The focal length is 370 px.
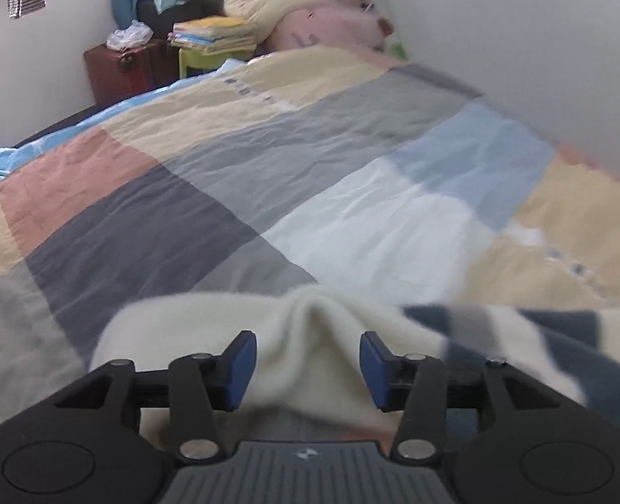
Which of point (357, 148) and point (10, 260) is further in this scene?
point (357, 148)

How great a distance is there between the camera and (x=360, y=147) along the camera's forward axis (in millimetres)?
444

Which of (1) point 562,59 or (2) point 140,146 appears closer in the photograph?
(2) point 140,146

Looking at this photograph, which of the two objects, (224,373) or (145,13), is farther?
(145,13)

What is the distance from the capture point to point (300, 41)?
47.61 inches

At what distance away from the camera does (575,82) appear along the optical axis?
1.037m

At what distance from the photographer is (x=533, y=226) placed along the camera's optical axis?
362 mm

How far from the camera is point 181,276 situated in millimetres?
290

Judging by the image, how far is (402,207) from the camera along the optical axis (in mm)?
365

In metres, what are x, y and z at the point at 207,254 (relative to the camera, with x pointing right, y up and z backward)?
(-0.088, -0.002, -0.306)

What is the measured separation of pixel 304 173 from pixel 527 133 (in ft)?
1.287

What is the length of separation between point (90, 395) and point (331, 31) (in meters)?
1.421

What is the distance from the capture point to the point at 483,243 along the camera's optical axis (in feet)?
1.095

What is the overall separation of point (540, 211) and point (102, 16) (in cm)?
207.6

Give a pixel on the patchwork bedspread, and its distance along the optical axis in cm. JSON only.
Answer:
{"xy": [221, 201], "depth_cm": 35.4}

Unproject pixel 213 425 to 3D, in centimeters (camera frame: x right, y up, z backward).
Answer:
(-2.0, -3.6, -6.8)

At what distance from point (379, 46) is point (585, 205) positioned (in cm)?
129.2

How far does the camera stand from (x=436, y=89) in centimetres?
58.7
